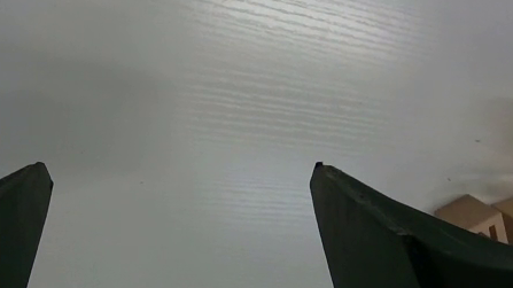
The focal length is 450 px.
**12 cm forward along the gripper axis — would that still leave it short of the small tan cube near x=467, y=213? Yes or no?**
No.

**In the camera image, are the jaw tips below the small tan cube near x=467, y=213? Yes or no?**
No.

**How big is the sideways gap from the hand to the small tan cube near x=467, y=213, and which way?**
Maybe 19.5 cm right.

